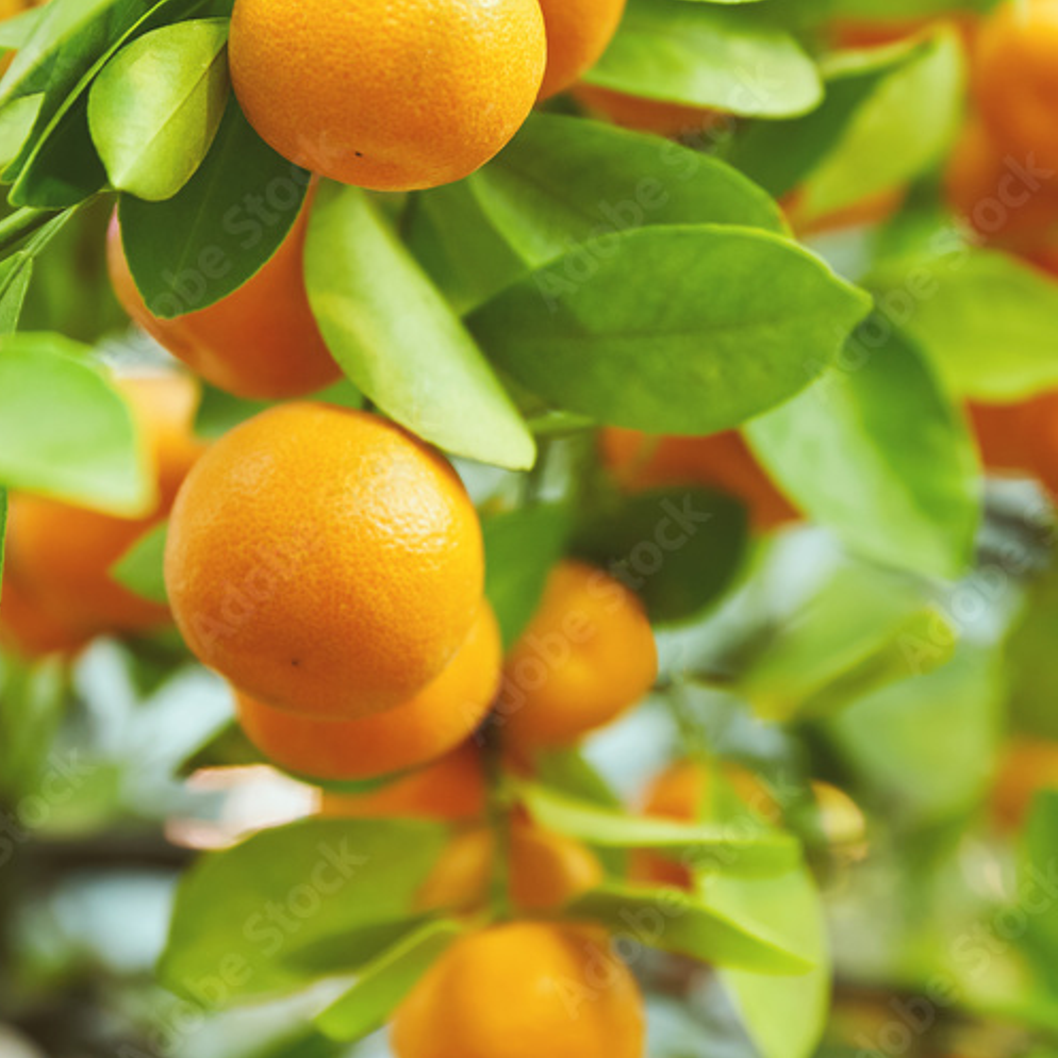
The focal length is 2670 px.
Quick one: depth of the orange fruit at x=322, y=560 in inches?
13.6 inches
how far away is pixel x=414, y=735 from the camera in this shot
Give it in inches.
15.4 inches
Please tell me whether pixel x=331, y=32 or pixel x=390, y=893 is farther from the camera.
Pixel x=390, y=893
